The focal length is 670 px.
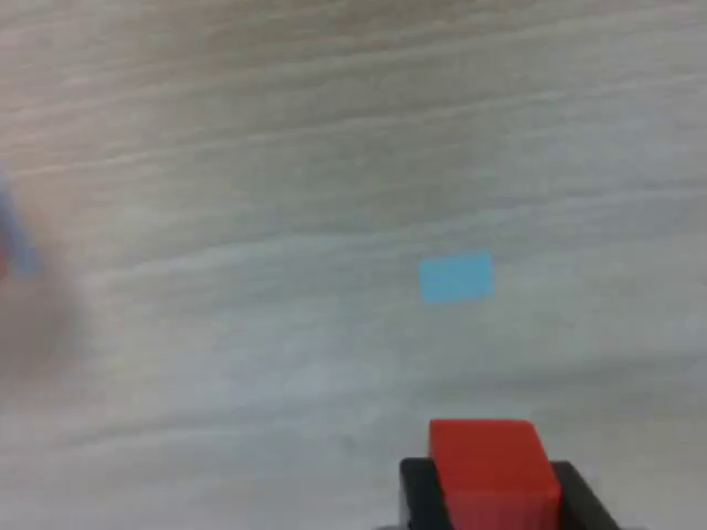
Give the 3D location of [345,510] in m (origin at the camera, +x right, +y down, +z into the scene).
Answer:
(-0.003, 0.115, 0.320)

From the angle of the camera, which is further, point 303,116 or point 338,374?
point 338,374

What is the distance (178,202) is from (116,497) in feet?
0.514

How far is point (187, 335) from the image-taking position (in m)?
0.271

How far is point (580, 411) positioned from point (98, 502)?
0.730ft

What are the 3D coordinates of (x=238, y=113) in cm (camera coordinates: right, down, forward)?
(-3.8, -5.2, 22.7)

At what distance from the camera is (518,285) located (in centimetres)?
25.9

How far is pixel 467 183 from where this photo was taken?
0.239m

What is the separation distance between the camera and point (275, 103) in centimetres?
22.5

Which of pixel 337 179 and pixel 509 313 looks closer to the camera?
pixel 337 179

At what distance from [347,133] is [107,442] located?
176mm

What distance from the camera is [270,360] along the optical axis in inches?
10.92

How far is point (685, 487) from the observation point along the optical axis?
31.4 centimetres

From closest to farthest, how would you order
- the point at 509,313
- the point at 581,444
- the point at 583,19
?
the point at 583,19 → the point at 509,313 → the point at 581,444

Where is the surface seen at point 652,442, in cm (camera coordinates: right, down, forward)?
(13.2, 7.7, 30.0)

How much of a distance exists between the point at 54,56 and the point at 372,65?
102 mm

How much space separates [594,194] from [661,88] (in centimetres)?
4.0

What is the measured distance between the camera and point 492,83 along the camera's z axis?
0.726ft

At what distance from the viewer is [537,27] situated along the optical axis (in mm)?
213

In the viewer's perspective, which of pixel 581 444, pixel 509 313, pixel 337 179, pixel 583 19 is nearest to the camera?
pixel 583 19

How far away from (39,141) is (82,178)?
1.8 cm

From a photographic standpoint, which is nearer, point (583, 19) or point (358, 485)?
point (583, 19)

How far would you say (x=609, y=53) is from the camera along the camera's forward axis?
0.711 feet
